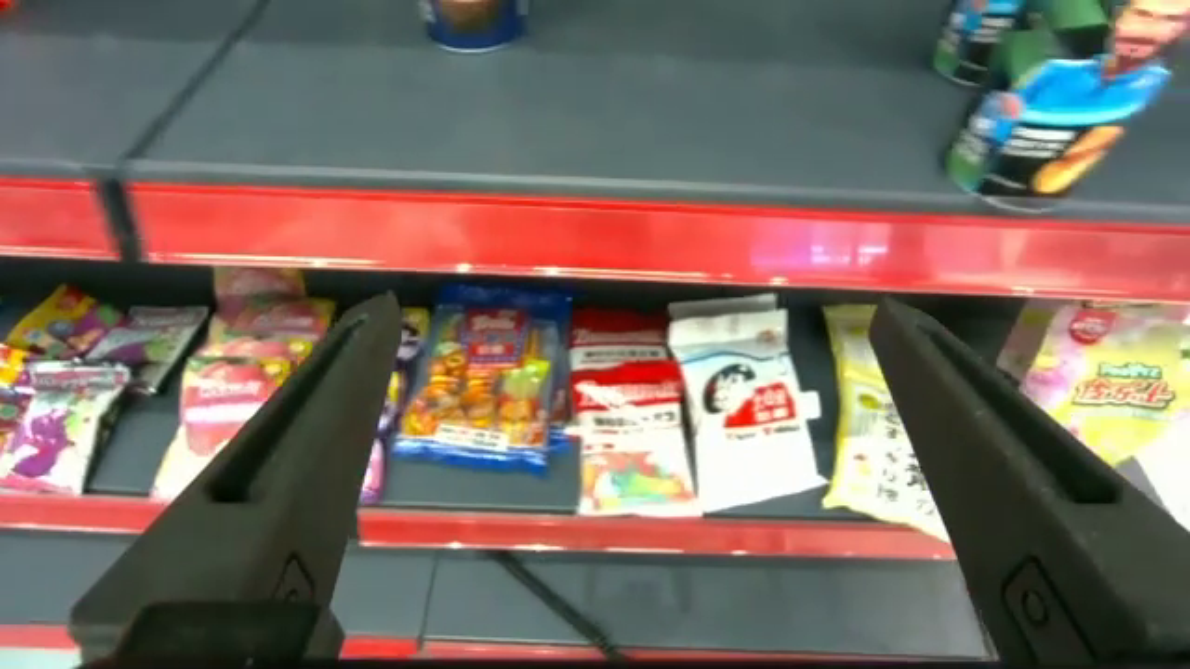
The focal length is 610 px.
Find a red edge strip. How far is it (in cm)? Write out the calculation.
Location: (344, 229)
Edges: (658, 280), (661, 203)
Span in the image = sqrt((661 - 658)^2 + (280 - 203)^2) = 77 px
Physical span ≈ 3.9 cm
Distance = focal length * physical span / span in the image = 610 * 3.9 / 77 = 30.9 cm
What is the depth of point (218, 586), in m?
0.066
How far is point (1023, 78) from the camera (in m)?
0.266
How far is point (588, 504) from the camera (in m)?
0.620
